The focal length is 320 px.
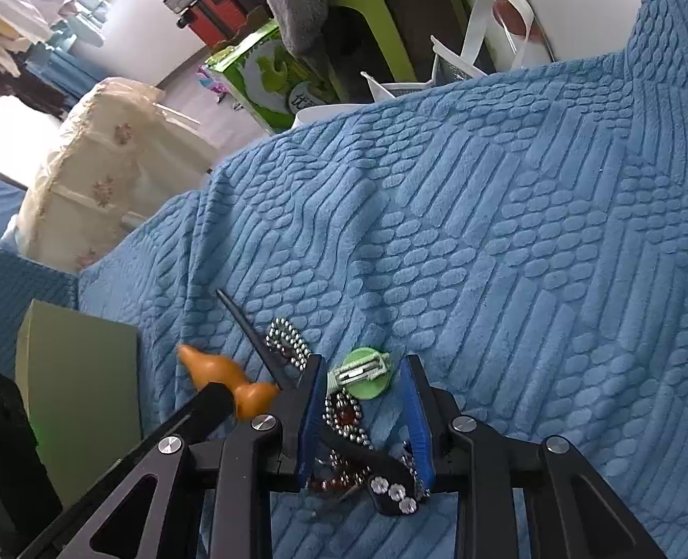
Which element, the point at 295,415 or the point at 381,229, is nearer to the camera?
the point at 295,415

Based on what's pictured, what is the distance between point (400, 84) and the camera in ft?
1.232

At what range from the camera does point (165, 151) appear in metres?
0.663

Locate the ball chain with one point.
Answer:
(347, 420)

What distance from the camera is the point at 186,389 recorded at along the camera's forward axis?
18.2 cm

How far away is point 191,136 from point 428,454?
2.924 feet

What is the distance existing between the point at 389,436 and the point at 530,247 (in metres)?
0.117

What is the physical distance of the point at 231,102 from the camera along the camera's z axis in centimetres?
111.4

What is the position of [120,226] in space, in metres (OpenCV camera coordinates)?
(-0.460, -0.108, 0.518)

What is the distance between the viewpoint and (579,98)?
140mm

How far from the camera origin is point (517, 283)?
0.135 m

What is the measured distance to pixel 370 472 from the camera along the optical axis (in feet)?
0.427

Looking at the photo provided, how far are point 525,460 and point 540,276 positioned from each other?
9.8 centimetres

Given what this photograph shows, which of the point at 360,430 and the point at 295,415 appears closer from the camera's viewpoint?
the point at 295,415

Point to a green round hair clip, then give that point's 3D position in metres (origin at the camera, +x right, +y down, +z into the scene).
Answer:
(365, 369), at (0.010, 0.041, 0.140)

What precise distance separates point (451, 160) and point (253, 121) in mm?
1039

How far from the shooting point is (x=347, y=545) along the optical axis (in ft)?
0.409

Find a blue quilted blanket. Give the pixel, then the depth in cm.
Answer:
(541,249), 13.3 cm

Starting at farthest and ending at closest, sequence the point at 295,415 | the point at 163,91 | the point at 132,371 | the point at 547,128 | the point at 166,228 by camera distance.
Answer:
the point at 163,91, the point at 166,228, the point at 132,371, the point at 547,128, the point at 295,415

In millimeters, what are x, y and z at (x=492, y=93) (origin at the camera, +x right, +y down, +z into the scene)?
(98, -126, 167)
